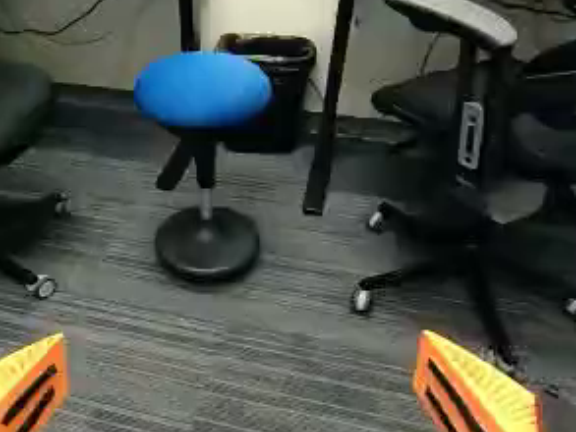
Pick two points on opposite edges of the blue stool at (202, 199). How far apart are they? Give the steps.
Actual size ≈ 60.7 cm
Endpoints: (202, 52), (202, 281)
Size in pixels = 281 - 52 = 229 px
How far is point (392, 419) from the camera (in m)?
1.070
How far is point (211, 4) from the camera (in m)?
1.846
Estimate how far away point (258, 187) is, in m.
1.778
